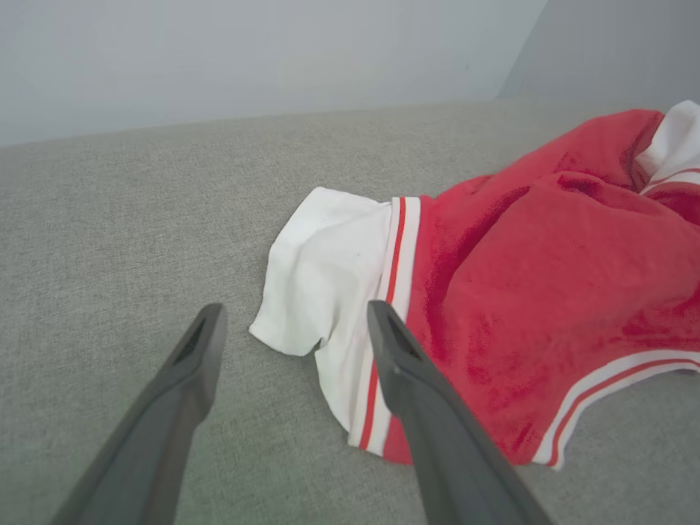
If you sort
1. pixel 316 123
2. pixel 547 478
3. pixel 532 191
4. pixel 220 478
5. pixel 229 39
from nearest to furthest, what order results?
pixel 220 478
pixel 547 478
pixel 532 191
pixel 316 123
pixel 229 39

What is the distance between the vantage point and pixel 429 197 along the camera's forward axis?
0.249 metres

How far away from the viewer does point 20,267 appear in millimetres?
179

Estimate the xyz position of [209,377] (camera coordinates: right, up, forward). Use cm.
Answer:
(-3.4, -2.8, 8.4)

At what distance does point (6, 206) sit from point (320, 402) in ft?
0.772

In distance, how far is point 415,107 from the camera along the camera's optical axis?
37.3 cm

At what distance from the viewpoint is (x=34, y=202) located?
0.209 meters

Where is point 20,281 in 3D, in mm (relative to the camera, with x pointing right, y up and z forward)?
(-181, -11, 174)

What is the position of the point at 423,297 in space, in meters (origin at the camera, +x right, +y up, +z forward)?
(0.039, -0.019, 0.206)

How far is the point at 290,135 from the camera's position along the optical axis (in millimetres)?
301

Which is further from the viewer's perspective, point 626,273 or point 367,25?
point 367,25

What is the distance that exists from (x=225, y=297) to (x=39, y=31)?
1.192 ft

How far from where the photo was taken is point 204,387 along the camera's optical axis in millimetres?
81

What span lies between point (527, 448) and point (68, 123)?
1.718 ft

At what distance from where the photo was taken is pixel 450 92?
0.621 metres

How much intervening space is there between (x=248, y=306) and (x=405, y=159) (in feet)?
0.610

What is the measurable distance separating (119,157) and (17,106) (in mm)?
234

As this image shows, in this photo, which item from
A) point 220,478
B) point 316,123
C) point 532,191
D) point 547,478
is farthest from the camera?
point 316,123

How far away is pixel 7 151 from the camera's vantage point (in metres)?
0.237

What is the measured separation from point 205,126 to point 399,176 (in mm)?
168

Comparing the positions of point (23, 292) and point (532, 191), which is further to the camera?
point (532, 191)

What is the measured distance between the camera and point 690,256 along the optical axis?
19.7cm

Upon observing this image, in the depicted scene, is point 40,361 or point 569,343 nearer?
point 40,361
